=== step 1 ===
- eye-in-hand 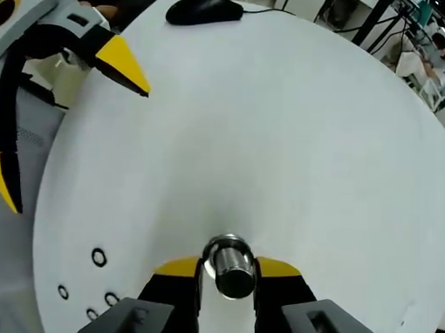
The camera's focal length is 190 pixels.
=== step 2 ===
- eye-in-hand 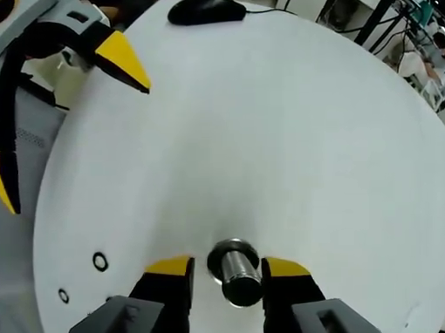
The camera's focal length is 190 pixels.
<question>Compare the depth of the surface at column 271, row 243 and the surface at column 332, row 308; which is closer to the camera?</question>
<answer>Pretty sure it's the surface at column 332, row 308.</answer>
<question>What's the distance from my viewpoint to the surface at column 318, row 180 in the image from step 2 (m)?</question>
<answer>It's 0.152 metres away.</answer>
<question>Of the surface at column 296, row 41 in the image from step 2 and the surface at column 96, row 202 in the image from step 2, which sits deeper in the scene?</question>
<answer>The surface at column 296, row 41 in the image from step 2 lies farther out.</answer>
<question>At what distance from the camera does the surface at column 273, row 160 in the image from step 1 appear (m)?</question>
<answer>Close to 0.160 metres.</answer>
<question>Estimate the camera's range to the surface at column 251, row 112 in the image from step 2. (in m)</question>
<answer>I'd estimate 0.166 metres.</answer>
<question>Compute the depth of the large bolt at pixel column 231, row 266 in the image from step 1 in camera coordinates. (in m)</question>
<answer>Roughly 0.079 metres.</answer>
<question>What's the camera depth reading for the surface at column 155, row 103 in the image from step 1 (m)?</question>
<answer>Estimated at 0.170 metres.</answer>
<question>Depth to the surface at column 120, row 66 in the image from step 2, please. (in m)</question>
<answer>Roughly 0.092 metres.</answer>
